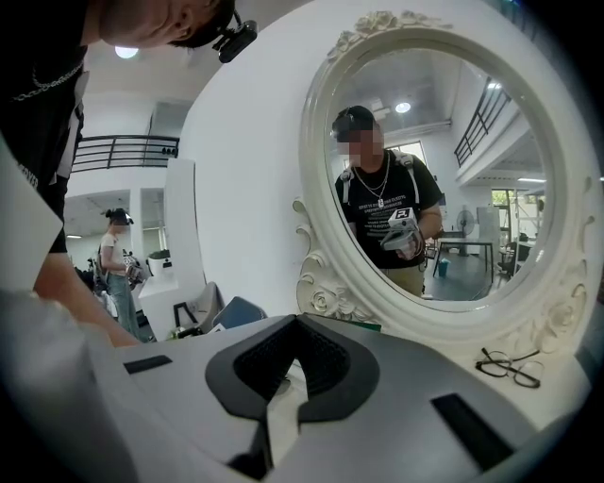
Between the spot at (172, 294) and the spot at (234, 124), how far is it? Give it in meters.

1.29 meters

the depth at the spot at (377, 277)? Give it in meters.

0.23 meters

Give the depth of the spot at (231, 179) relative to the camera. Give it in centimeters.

57 centimeters

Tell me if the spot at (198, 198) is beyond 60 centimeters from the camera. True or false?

True

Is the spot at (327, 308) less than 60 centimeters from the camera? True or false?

True

